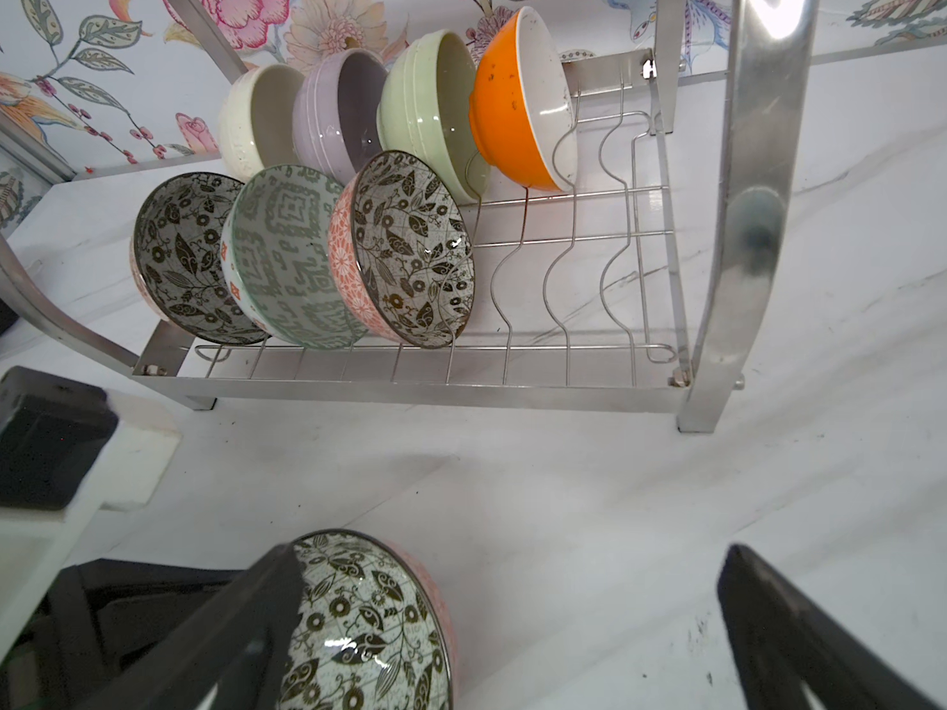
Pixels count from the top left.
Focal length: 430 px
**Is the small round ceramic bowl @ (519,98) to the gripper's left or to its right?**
Going by the photo, right.

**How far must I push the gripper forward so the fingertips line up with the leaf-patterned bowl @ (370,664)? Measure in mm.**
The leaf-patterned bowl @ (370,664): 54 mm.

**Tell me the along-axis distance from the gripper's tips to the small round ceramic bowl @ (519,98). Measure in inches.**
I'd say 9.1 in.

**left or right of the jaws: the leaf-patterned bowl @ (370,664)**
The leaf-patterned bowl @ (370,664)? left.

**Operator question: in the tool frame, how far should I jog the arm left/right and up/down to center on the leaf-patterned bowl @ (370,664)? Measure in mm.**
It's 64 mm to the left and 144 mm down.

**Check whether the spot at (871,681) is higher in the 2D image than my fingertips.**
No.

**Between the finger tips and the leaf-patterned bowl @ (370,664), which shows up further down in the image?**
In the image, the leaf-patterned bowl @ (370,664) appears further down.

